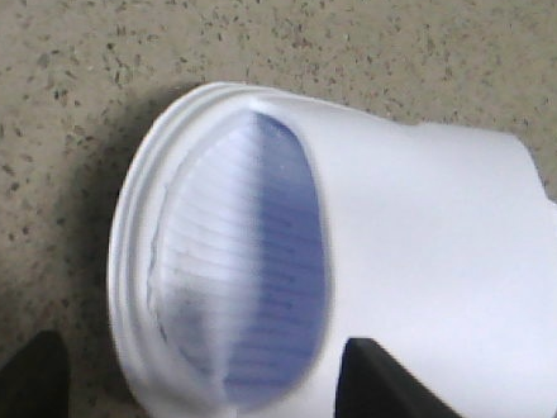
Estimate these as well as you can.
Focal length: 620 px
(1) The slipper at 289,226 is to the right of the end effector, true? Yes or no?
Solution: Yes.
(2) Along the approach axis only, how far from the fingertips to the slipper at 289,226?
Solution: 0.055m from the fingertips.
